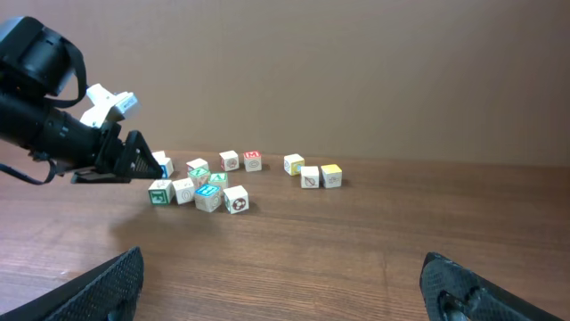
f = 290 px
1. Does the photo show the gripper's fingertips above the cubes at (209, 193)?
No
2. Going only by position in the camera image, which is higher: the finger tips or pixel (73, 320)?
The finger tips
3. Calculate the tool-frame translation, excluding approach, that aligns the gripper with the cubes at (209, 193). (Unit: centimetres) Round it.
Left by 11 centimetres, then down by 16 centimetres
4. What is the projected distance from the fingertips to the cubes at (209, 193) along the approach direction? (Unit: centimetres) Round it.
31 centimetres
